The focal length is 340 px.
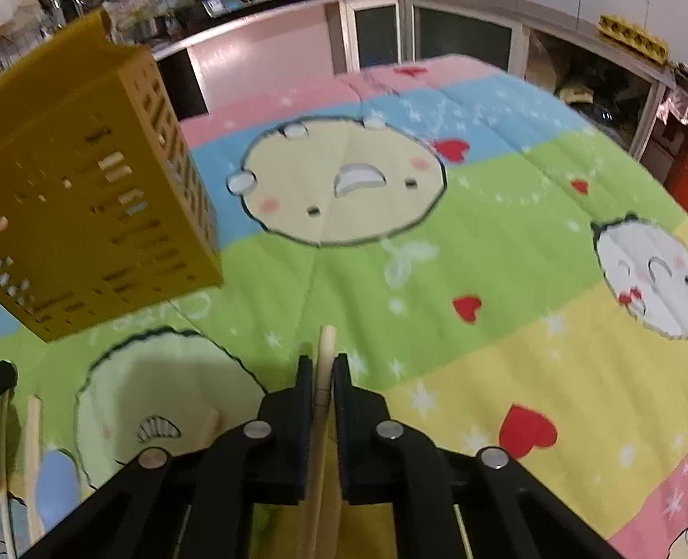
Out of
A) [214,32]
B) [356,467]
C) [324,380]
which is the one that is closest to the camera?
[356,467]

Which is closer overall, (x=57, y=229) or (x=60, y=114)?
(x=60, y=114)

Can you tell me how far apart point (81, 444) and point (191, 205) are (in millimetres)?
147

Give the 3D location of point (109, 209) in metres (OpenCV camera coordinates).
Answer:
(-0.109, -0.033, 0.129)

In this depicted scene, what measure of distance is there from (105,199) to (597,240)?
0.879 ft

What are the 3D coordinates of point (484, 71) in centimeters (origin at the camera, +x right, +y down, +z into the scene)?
(15.8, -22.6, 30.0)

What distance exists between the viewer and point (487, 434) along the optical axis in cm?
12.3

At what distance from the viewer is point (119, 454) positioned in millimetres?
125

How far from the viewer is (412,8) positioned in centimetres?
104.4

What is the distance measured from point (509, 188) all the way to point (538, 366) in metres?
0.120

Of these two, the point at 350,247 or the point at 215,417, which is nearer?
the point at 215,417

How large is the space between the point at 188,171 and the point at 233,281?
0.230ft

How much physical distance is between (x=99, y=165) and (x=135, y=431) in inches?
5.00

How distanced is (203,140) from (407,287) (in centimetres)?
22.5

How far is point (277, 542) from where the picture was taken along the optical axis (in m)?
0.107

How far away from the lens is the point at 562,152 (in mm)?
212

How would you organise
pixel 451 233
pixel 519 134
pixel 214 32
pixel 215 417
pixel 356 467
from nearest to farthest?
pixel 356 467
pixel 215 417
pixel 451 233
pixel 519 134
pixel 214 32

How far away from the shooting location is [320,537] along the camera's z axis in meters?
0.105

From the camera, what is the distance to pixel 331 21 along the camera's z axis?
100.7cm

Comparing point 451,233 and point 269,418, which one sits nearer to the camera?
point 269,418

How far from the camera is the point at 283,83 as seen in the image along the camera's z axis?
1.088 m

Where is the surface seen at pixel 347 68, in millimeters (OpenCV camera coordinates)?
(27, -831, 1164)

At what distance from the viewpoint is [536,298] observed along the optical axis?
0.500 feet
